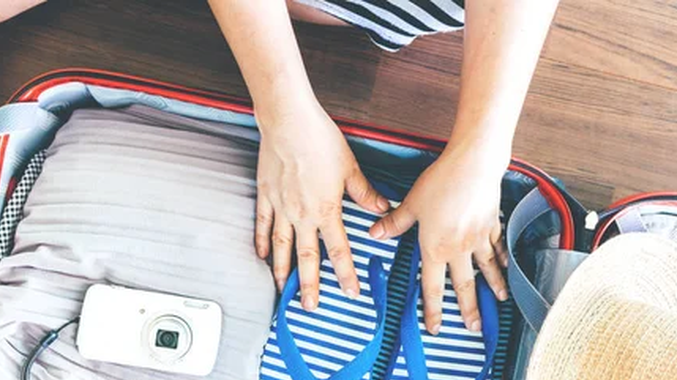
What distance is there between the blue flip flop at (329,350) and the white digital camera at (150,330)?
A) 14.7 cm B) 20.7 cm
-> A
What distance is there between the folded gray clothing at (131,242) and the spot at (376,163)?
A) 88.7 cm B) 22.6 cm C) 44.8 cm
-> B
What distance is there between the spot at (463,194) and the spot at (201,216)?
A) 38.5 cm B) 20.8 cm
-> B
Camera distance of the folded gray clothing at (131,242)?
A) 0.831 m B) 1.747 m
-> A
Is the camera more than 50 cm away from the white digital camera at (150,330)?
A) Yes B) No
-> A
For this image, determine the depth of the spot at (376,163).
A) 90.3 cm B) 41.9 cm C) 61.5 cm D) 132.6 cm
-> A
